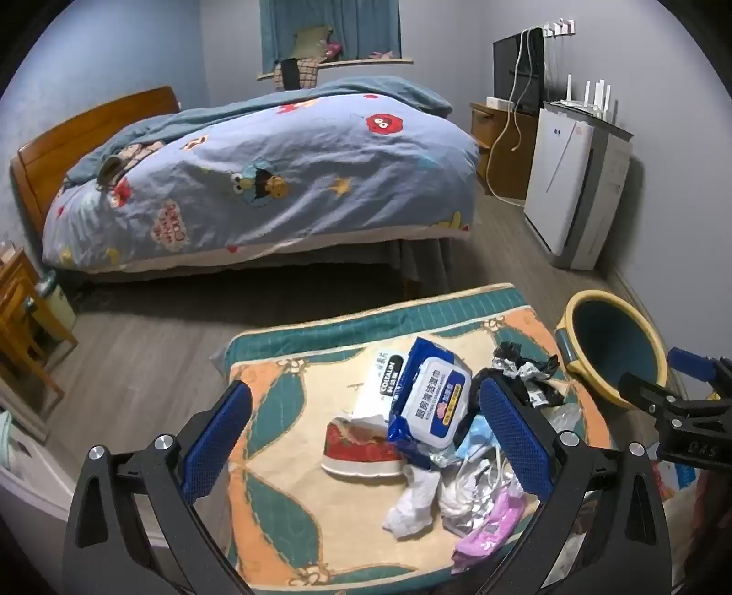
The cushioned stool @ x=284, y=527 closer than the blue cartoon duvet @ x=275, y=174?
yes
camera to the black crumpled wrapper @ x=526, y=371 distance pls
About 273 mm from the camera.
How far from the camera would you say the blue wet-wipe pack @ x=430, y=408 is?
About 275 mm.
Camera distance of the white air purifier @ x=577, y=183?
674 mm from the camera.
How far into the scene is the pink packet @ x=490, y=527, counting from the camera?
Close to 198 mm.
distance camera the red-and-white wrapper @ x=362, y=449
Depth: 278 mm.
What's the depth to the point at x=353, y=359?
Maybe 402 mm.
